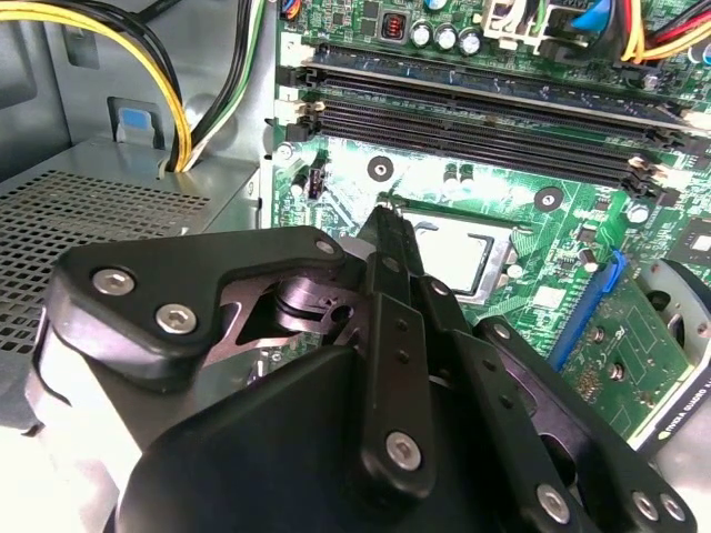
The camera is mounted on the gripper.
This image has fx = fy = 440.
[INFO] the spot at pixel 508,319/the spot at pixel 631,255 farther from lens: spot at pixel 508,319
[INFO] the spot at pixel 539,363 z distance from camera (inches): 4.4
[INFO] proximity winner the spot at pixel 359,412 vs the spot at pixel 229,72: spot at pixel 359,412
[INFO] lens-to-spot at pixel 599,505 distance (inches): 3.2
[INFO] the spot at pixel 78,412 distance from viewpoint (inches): 2.8
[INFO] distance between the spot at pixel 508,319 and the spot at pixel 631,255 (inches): 2.6
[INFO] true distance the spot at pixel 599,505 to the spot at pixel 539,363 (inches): 1.4
